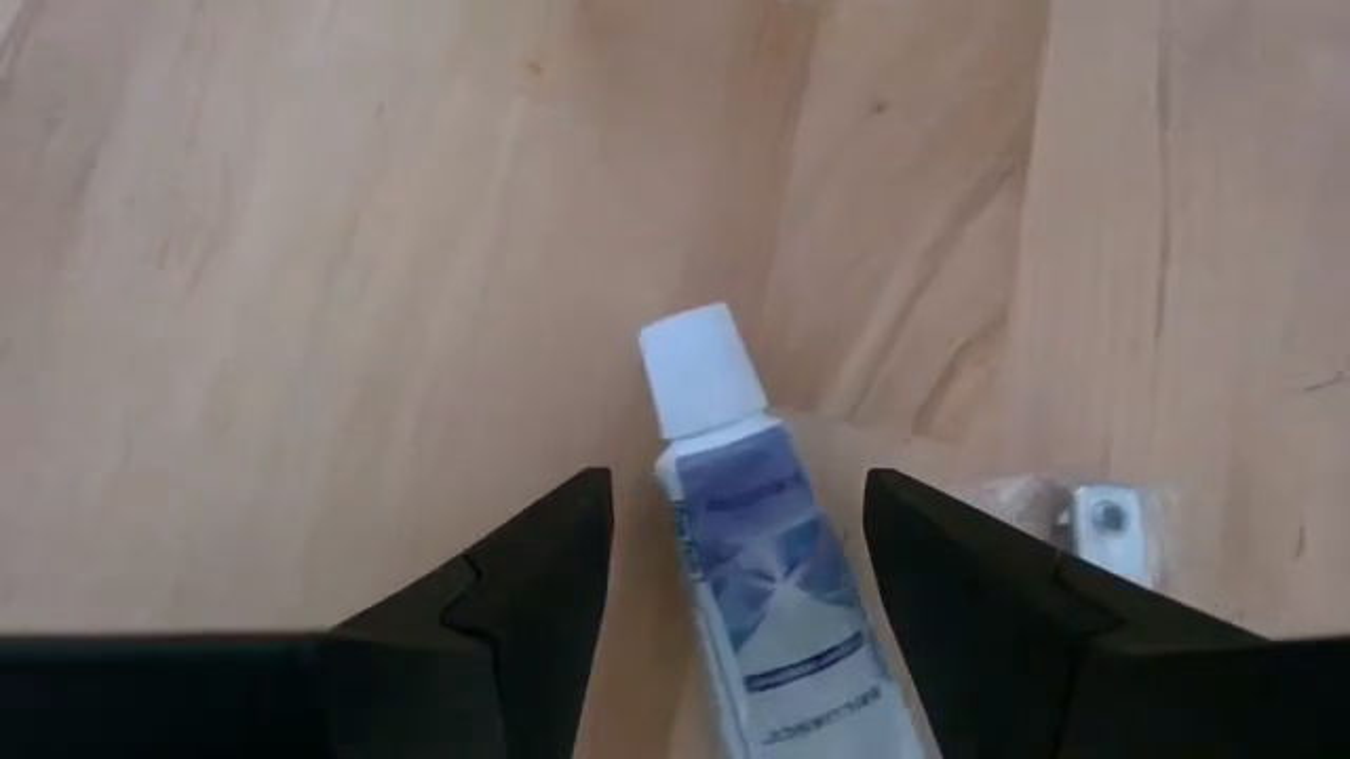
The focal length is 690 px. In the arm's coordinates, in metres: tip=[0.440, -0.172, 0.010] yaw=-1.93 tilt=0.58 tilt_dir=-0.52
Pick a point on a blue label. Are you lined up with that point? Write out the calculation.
Blue label: at (735, 553)
Spot straight below the gripper: (743, 504)
Offset right in the picture ~ -0.003 m
Offset up in the picture ~ -0.007 m
Picture right, in the arm's axes = (cos(yaw), sin(yaw)) = (cos(-1.93), sin(-1.93)) = (-0.352, -0.936)
Picture up, in the arm's axes = (-sin(yaw), cos(yaw)) = (0.936, -0.352)
Move = offset right * picture right + offset up * picture up = -0.003 * (-0.352, -0.936) + (-0.007) * (0.936, -0.352) = (-0.005, 0.005) m
Goal = tip + move = (0.440, -0.172) + (-0.005, 0.005) = (0.435, -0.167) m
Length of the move = sqrt((-0.005)**2 + 0.005**2) = 0.007 m
Lined up (within 0.02 m)? 0.007 < 0.02, so yes
